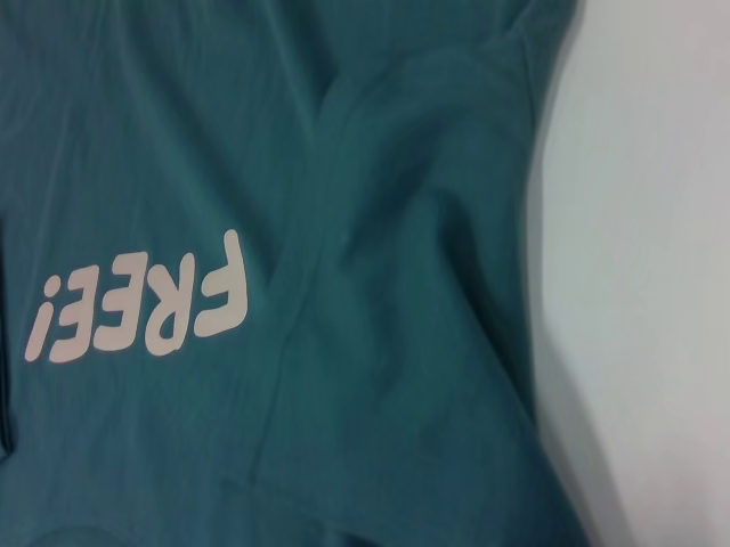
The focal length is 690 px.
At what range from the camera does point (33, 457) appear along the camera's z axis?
367 millimetres

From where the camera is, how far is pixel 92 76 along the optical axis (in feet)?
1.536

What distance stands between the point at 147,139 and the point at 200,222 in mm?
87

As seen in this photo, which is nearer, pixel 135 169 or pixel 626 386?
pixel 626 386

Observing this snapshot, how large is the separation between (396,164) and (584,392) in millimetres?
116

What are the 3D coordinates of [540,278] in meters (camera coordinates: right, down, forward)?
(0.057, 0.000, 0.235)

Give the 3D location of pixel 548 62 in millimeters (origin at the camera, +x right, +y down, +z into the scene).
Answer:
(65, -79, 255)

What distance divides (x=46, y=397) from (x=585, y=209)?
0.301 m

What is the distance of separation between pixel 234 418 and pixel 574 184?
16.6cm

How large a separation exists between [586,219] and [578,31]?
0.246 feet

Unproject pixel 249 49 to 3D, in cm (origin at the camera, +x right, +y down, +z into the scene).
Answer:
(-6.5, -12.1, 36.8)

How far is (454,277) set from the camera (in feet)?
0.805

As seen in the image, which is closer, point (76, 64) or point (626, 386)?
point (626, 386)

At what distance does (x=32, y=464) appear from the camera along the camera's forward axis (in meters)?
0.366

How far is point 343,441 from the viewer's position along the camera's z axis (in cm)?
25.4

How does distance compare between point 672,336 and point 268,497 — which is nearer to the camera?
point 672,336

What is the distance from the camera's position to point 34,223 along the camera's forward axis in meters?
0.452

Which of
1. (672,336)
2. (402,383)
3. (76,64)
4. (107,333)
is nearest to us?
(672,336)

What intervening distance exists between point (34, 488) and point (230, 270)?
16.0 cm

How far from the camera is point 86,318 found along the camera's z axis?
38.2 centimetres

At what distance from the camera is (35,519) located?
0.352 meters

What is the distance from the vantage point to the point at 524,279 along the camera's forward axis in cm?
23.8

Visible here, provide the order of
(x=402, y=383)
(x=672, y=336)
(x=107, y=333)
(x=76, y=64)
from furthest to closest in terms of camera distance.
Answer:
(x=76, y=64)
(x=107, y=333)
(x=402, y=383)
(x=672, y=336)
